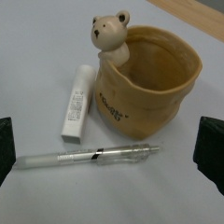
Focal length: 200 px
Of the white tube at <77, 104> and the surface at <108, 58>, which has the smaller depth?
The surface at <108, 58>.
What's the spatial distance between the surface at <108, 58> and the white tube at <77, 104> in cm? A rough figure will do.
7 cm.
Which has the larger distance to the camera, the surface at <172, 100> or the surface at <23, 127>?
The surface at <23, 127>.
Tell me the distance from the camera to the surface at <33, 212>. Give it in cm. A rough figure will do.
16 cm.
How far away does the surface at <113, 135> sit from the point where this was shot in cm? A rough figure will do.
21 cm.
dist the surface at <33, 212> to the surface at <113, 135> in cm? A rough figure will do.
10 cm.
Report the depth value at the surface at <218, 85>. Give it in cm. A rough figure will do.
25 cm.
